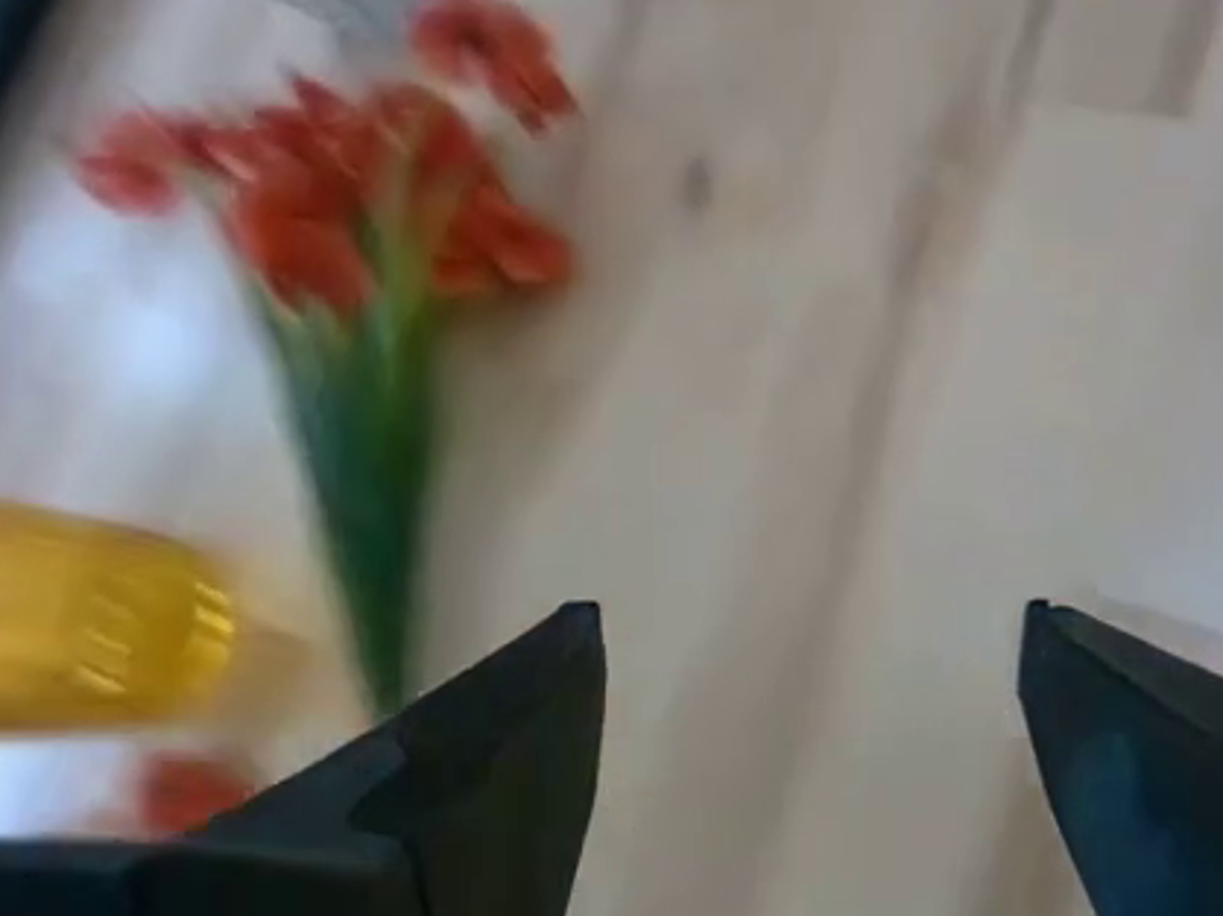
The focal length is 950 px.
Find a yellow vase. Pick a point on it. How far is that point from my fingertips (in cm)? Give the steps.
Where the fingertips would meet: pixel (818, 643), depth ≈ 11.0 cm
Yellow vase: pixel (10, 616), depth ≈ 23.1 cm
Ahead = object depth - fingertip depth = 23.1 - 11.0 = 12.1 cm
Right of the fingertips ≈ -18.8 cm
Down from the fingertips ≈ 1.5 cm
Total distance = √(ahead² + right² + down²) = √(12.1² + (-18.8)² + 1.5²) = 22.4 cm
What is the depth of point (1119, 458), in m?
0.235
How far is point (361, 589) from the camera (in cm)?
25.5
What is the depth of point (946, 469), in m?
0.245
